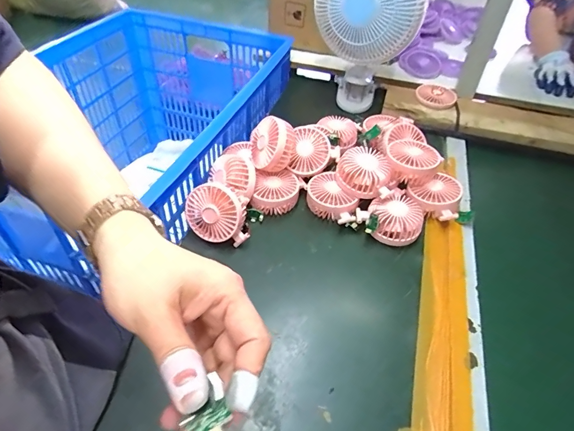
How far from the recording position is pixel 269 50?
0.908 m

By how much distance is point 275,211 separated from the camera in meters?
0.627

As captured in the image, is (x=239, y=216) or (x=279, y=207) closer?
(x=239, y=216)

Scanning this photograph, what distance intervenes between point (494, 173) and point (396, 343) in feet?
1.586

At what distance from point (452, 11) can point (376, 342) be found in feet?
3.725

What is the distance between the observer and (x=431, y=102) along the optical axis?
0.795m

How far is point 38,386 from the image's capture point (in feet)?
0.920

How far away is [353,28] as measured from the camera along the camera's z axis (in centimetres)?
69.9

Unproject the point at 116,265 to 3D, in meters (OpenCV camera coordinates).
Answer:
(-0.102, 0.030, 0.222)

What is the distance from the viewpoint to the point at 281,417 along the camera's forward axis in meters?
0.410

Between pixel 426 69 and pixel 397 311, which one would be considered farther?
pixel 426 69

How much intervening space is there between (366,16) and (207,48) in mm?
487

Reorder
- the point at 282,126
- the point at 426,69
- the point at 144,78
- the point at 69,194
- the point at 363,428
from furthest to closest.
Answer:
the point at 144,78 > the point at 426,69 > the point at 282,126 > the point at 363,428 > the point at 69,194

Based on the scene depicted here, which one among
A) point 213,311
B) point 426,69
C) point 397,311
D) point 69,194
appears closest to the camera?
point 213,311

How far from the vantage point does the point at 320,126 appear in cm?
71.5

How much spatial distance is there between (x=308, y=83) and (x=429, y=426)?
884 millimetres

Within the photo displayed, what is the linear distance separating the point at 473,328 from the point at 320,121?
0.463 metres

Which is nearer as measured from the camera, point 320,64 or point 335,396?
point 335,396

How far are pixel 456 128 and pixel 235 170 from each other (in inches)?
19.32

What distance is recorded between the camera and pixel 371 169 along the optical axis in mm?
590

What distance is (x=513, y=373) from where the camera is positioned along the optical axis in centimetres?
69.5

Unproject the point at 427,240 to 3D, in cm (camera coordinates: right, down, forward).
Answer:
(22.0, 3.9, 58.2)

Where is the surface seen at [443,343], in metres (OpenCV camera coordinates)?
(0.197, 0.161, 0.468)
